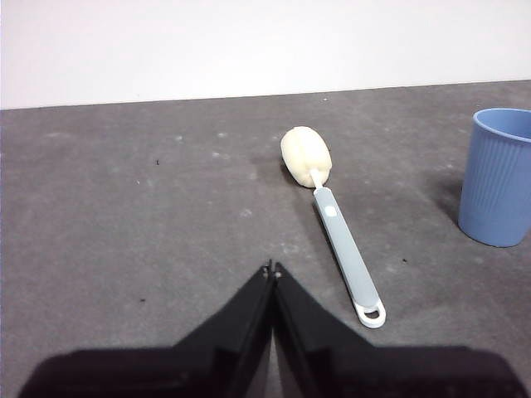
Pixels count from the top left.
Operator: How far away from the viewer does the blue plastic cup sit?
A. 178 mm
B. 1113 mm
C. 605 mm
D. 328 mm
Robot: D
